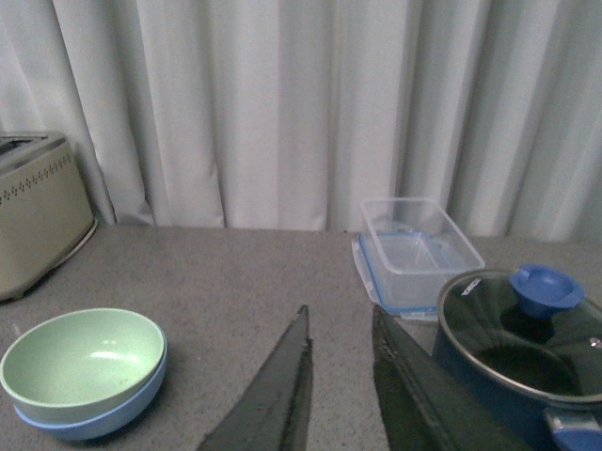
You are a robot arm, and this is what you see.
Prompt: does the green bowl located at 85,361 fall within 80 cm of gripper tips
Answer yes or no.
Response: Yes

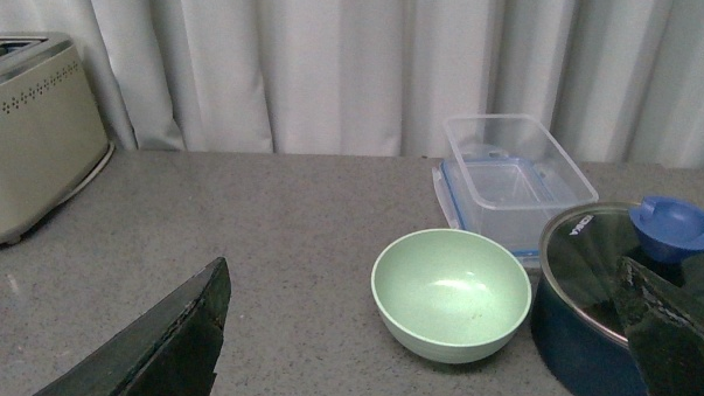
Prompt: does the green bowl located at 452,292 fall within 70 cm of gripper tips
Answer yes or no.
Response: Yes

